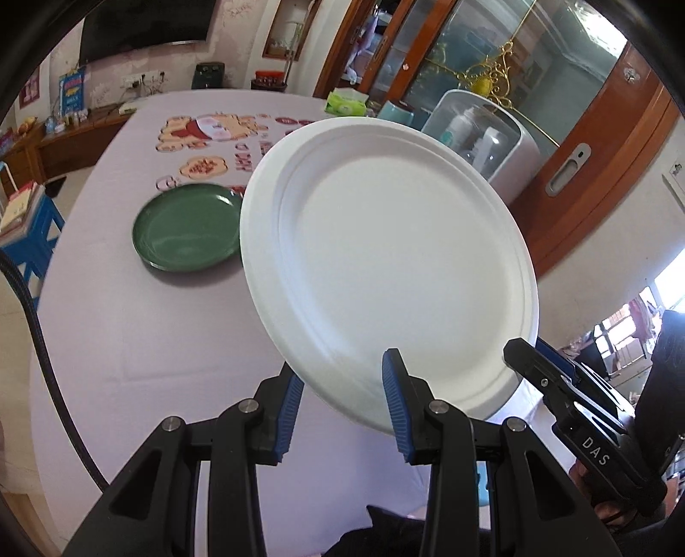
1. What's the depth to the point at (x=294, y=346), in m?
Approx. 0.102 m
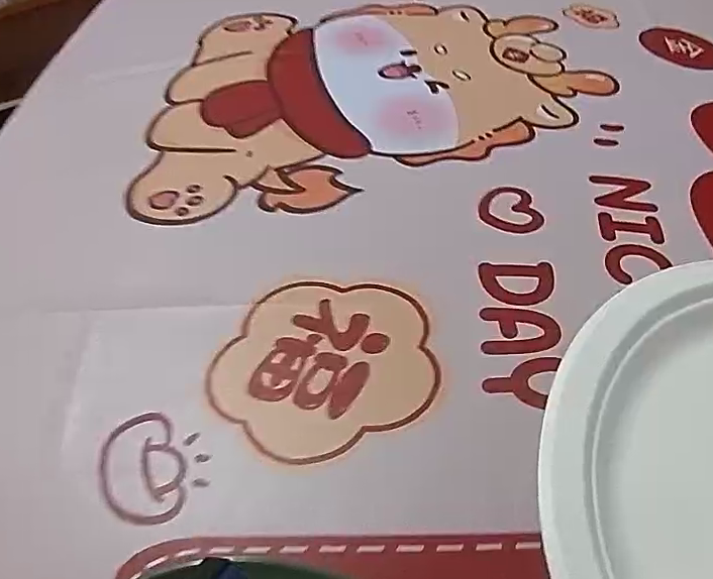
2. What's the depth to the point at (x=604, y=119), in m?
Approx. 0.319 m
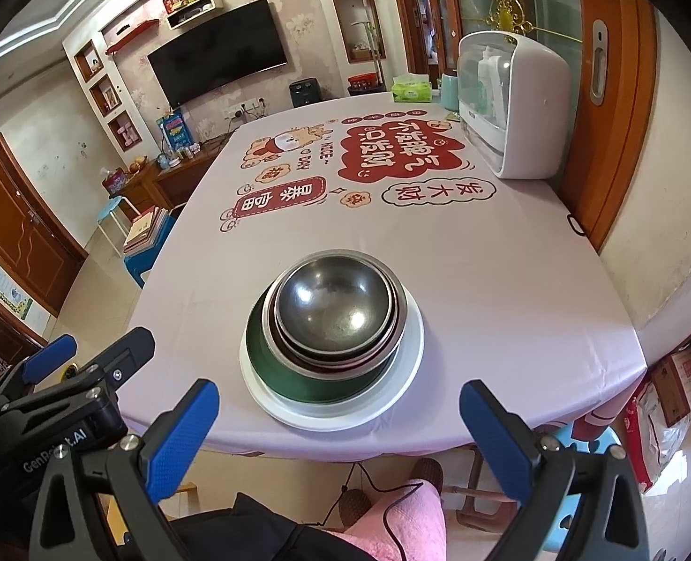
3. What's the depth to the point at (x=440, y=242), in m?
Approx. 0.419 m
